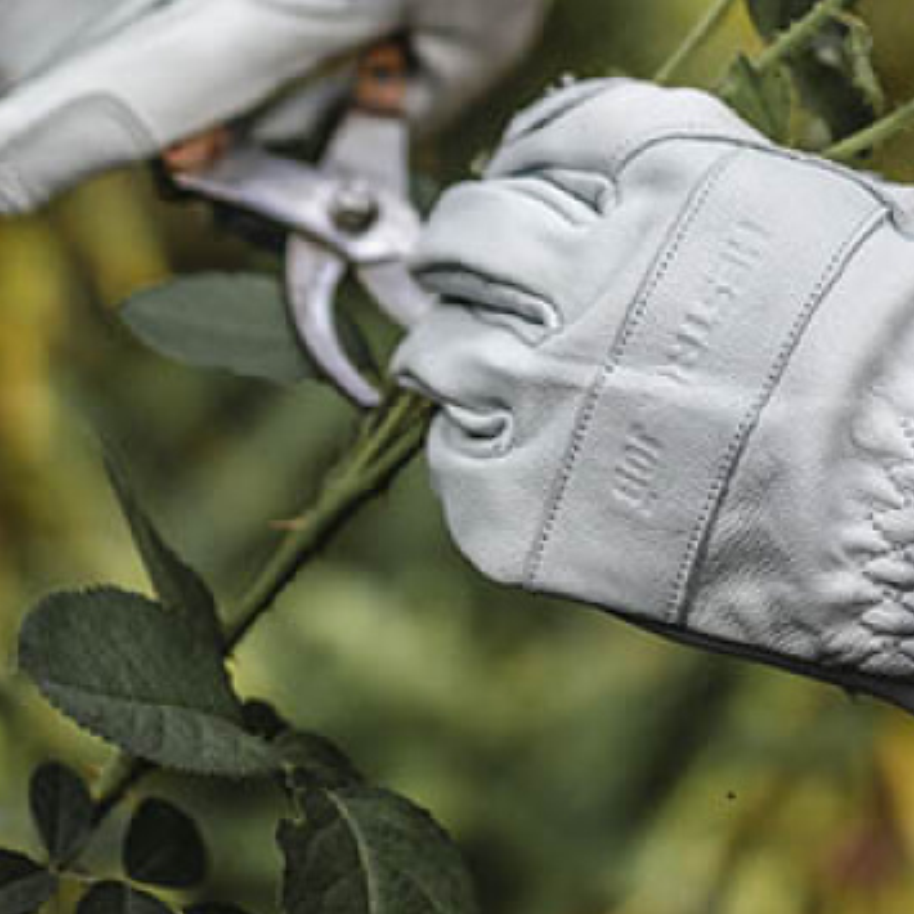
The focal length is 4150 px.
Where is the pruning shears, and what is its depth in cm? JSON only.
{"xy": [330, 212], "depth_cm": 94.6}
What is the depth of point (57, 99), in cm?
98.1
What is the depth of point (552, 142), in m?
0.845
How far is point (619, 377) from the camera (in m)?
0.815
